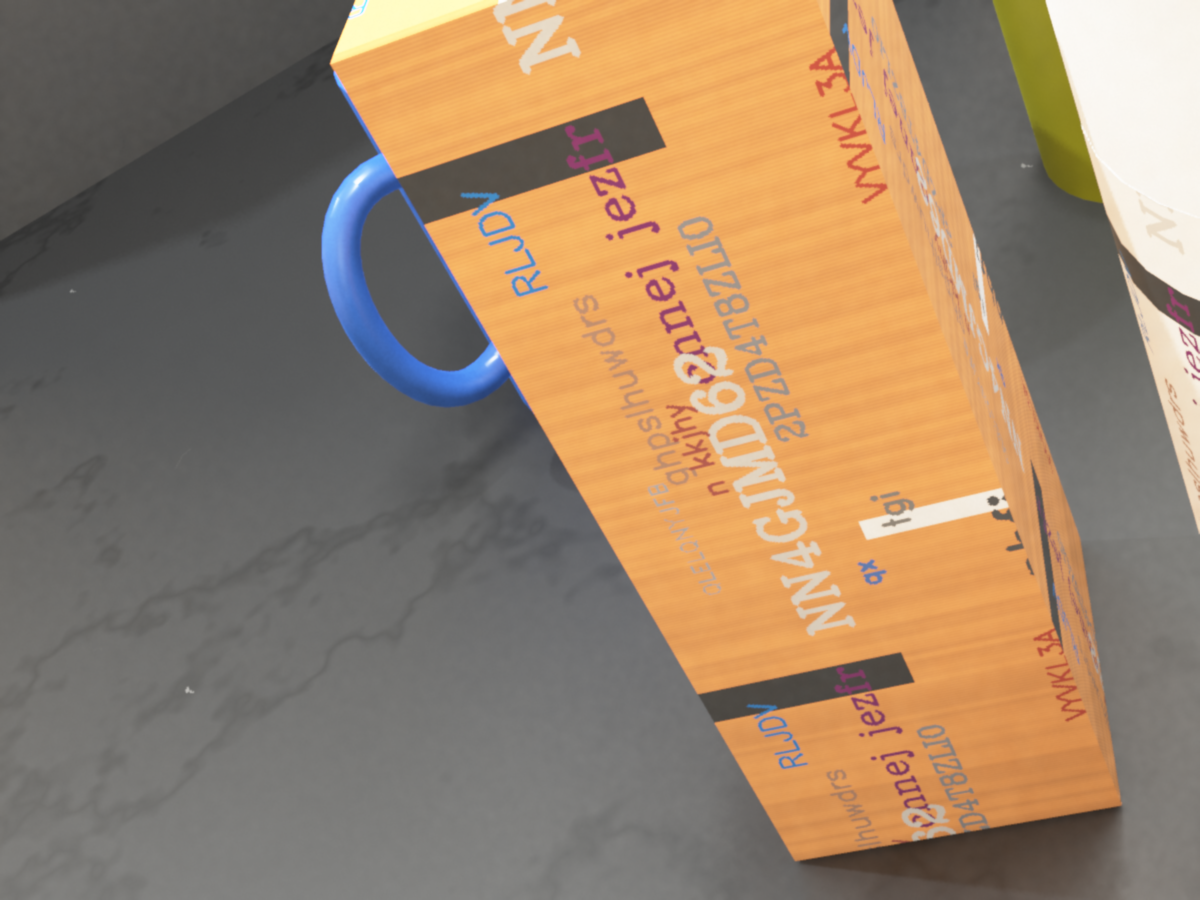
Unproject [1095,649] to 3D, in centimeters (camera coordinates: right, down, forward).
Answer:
(10.3, 4.2, 36.5)

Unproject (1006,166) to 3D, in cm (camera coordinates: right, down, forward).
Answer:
(11.8, -8.3, 51.1)

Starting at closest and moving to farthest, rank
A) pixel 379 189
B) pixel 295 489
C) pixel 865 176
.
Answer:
pixel 865 176 → pixel 379 189 → pixel 295 489

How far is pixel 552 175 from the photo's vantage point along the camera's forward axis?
25.5cm

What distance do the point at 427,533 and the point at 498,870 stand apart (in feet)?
0.42

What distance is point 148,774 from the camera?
469mm

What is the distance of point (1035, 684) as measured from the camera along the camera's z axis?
31.8 cm

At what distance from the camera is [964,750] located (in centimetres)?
33.2

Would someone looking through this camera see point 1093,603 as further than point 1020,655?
Yes

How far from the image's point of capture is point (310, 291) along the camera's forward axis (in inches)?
24.84

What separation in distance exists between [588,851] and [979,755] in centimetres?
9.7

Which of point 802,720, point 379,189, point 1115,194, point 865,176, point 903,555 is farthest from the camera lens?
point 379,189

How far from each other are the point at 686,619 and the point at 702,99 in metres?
0.11

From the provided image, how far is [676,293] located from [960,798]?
13.2 centimetres

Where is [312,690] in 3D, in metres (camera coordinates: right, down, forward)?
(-0.076, 0.064, 0.466)

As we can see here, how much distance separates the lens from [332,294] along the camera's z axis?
1.492 feet

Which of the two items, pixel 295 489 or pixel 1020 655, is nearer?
pixel 1020 655

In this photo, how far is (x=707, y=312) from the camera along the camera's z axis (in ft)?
0.88

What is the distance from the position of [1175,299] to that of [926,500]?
7.1cm

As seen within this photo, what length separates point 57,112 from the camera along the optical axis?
76.9 cm

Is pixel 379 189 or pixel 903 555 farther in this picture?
pixel 379 189

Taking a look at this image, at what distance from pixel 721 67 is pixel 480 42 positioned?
33 millimetres

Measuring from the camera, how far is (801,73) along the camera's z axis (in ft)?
0.79
